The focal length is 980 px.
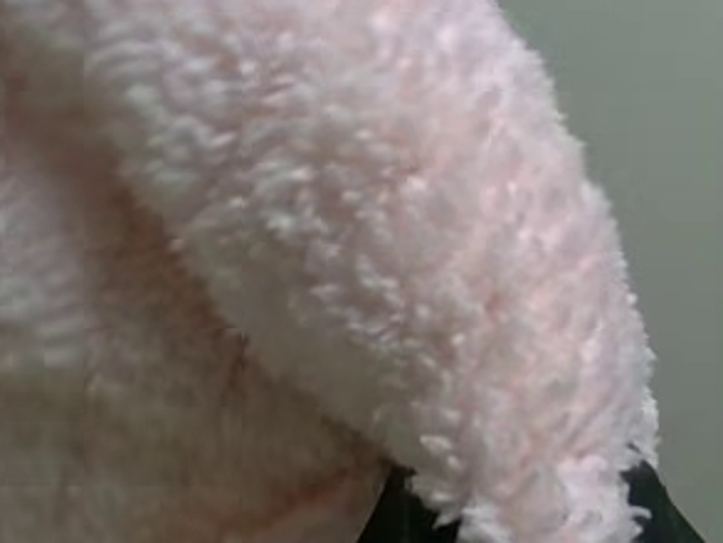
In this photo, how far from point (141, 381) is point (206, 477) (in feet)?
0.036

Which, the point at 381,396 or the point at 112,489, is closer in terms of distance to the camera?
the point at 381,396

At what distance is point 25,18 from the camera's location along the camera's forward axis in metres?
0.080

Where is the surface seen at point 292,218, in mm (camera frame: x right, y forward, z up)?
(-5, 70, 4)

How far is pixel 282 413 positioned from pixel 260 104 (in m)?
0.028

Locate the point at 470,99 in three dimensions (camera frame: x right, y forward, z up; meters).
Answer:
(0.008, 0.071, 0.012)

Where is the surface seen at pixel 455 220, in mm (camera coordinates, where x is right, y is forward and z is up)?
(7, 68, 3)

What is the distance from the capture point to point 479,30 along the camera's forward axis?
0.075 metres

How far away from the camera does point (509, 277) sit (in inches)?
2.68

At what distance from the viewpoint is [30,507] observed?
0.102 metres

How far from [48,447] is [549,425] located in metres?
0.057

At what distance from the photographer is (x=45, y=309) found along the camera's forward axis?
3.71 inches

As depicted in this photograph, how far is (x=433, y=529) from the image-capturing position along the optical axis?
64mm

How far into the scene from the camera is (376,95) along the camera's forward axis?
69 mm

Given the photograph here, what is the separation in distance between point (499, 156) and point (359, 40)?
0.013m

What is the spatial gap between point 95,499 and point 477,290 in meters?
0.052

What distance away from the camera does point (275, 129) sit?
0.230 ft

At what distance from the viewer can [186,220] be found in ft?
0.246

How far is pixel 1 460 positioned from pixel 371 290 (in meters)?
0.055
